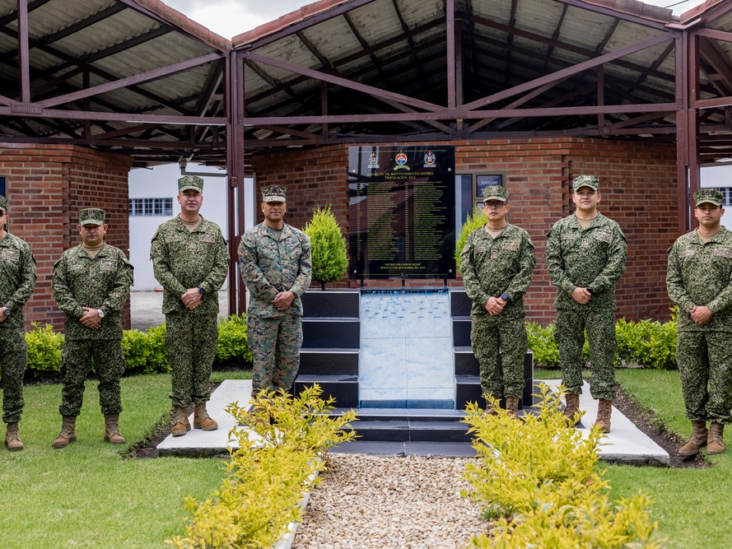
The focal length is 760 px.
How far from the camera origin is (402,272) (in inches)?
355

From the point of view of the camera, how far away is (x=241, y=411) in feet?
16.5

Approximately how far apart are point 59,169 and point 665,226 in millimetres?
9159

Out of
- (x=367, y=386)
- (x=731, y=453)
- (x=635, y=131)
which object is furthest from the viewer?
(x=635, y=131)

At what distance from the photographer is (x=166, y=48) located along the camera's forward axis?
9.79m

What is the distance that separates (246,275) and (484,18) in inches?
239

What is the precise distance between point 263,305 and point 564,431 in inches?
104

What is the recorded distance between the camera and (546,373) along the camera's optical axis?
876cm

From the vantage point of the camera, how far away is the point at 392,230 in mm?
9159

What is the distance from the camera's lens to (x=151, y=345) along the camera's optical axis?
9.13 m

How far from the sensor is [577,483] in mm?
3920

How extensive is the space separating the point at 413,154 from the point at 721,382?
4.50 metres

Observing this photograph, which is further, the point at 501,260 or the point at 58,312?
the point at 58,312

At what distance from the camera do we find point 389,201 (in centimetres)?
913

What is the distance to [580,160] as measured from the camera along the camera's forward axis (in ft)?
36.9

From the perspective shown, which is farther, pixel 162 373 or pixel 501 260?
pixel 162 373

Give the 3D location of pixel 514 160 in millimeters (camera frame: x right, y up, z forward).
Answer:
(2172, 1667, 11189)

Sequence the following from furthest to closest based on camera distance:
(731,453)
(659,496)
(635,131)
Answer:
(635,131), (731,453), (659,496)

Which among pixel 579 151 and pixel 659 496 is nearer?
pixel 659 496

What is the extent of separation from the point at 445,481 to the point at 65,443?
120 inches

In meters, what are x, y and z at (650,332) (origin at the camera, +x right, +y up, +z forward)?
(3.39, -0.70, 9.14)

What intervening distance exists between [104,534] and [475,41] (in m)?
9.17

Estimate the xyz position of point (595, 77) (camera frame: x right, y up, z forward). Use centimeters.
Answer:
(342, 293, 1139)
